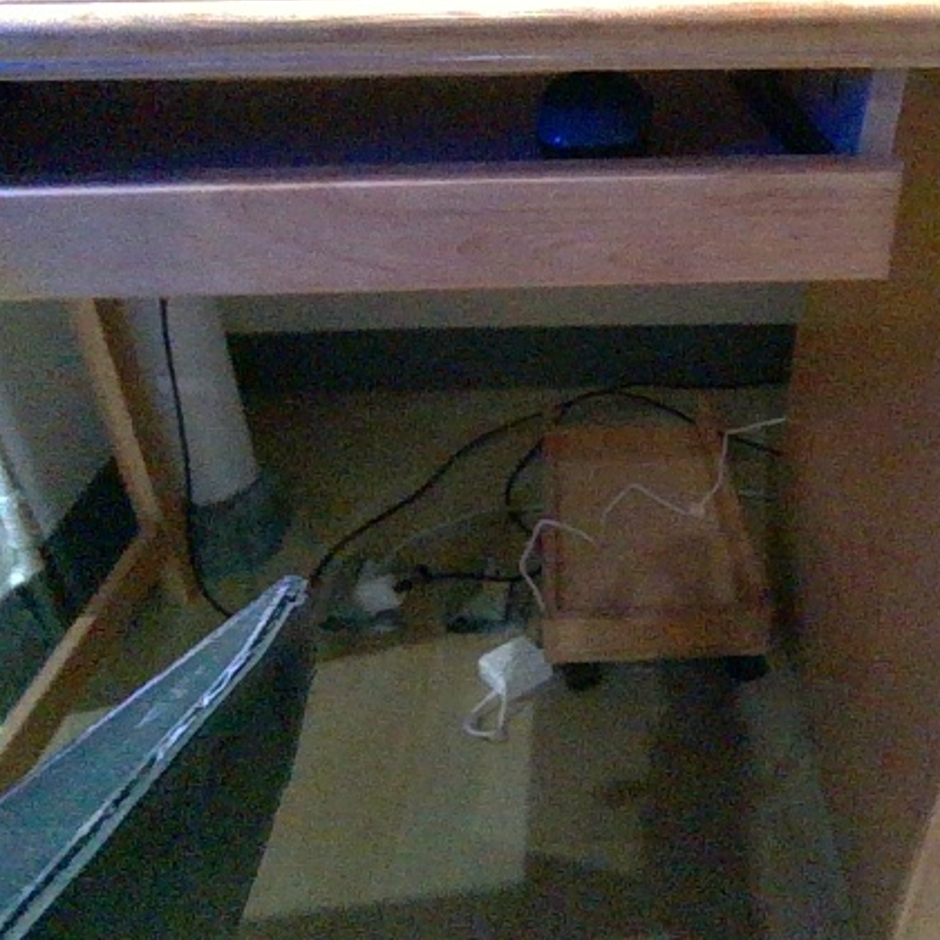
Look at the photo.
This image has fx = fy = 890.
Query: Is the straight-line distance from the robot's fingertips to the mouse more than 700 mm?
A. Yes B. No
Result: B. No
Query: State whether the fingertips appear to the right or left of the pull-out tray @ (x=399, y=227) in the image.
A. left B. right
Result: B. right
